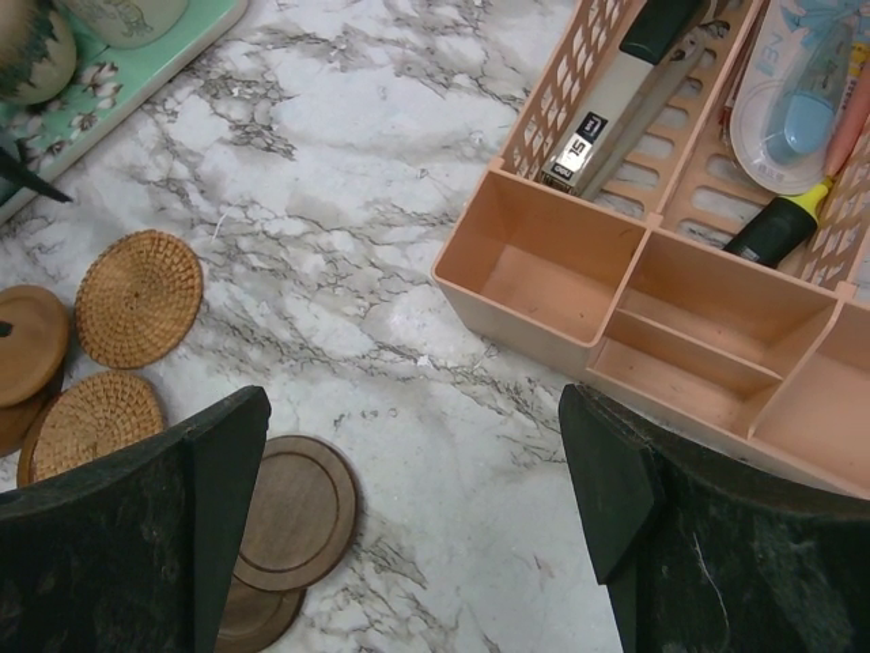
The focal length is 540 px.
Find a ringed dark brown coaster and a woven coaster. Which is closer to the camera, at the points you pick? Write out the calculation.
Ringed dark brown coaster: at (301, 529), depth ≈ 31.4 cm
Woven coaster: at (140, 293), depth ≈ 39.2 cm
Comparison: 31.4 < 39.2
Answer: ringed dark brown coaster
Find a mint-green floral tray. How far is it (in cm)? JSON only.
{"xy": [116, 80], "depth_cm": 45.9}
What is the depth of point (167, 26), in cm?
45.7
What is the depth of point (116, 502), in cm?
7.7
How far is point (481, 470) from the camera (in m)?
0.31
